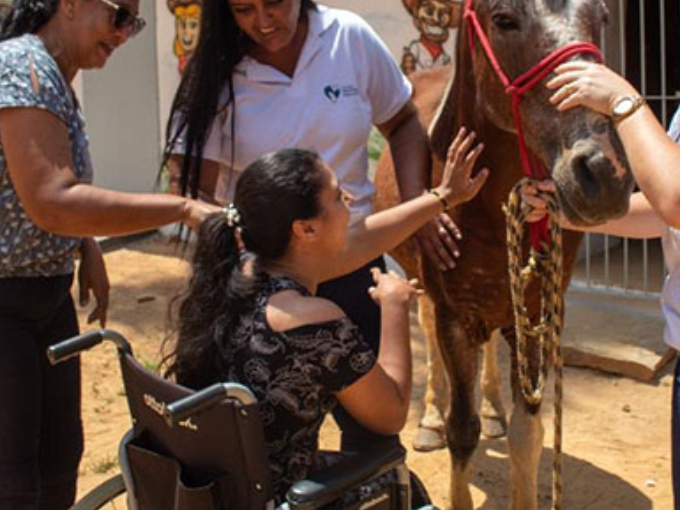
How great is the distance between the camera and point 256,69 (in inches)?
106

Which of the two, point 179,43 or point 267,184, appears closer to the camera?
point 267,184

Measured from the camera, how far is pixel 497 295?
3.21 metres

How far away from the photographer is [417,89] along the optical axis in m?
5.24

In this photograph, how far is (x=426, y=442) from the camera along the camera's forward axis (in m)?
4.57

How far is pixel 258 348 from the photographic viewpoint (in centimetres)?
202

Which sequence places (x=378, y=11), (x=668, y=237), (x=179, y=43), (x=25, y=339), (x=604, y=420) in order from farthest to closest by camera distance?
(x=179, y=43), (x=378, y=11), (x=604, y=420), (x=25, y=339), (x=668, y=237)

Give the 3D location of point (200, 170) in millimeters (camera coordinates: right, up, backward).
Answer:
(-396, 243, -2719)

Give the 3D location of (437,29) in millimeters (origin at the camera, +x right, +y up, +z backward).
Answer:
(733, 1707, -6992)

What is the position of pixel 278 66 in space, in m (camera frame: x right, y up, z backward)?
(-0.18, 0.54, -2.70)

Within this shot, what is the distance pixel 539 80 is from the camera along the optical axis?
7.55ft

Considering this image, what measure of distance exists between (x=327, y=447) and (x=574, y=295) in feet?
8.85

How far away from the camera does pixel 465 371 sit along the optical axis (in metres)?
3.37

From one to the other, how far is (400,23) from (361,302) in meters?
4.93

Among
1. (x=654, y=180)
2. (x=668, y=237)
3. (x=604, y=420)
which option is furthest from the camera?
(x=604, y=420)

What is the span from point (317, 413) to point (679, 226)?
0.91m

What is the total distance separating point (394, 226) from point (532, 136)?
42 cm

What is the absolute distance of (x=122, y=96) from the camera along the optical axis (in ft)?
31.5

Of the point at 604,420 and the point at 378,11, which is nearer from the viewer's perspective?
the point at 604,420

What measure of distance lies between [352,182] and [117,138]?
7.42m

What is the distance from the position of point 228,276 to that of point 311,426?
0.39m

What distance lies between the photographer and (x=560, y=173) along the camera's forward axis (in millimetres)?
2069

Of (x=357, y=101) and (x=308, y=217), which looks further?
(x=357, y=101)
